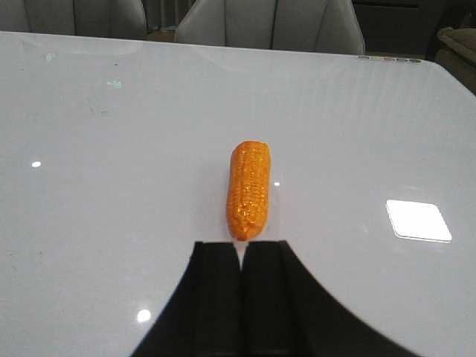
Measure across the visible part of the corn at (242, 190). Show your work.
Real span ≈ 3.8 cm
Opposite edges: (228, 190), (268, 192)
Span in the image = √((268 − 228)² + (192 − 190)²) = 40 px
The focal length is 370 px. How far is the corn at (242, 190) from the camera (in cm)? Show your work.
Depth = focal length × real span / span in the image = 370 × 3.8 / 40 = 35.1 cm
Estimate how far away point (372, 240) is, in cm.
34.6
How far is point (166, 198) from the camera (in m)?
0.385
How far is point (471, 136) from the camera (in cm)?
53.3
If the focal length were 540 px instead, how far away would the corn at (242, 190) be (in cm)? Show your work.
Depth = focal length × real span / span in the image = 540 × 3.8 / 40 = 51.3 cm
